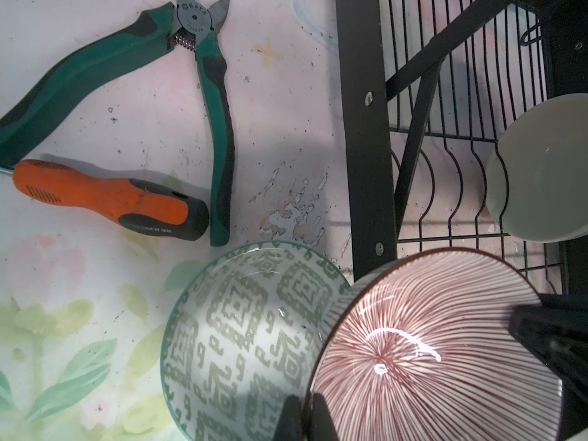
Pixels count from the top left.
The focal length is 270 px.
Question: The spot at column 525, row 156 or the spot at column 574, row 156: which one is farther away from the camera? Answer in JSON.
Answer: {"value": "spot at column 525, row 156"}

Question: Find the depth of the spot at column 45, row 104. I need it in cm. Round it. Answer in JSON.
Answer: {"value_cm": 17}

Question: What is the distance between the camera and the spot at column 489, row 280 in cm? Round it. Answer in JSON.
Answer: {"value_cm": 11}

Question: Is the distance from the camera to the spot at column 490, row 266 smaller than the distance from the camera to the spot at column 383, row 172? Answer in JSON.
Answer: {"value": true}

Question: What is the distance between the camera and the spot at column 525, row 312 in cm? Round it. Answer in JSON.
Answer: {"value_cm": 10}

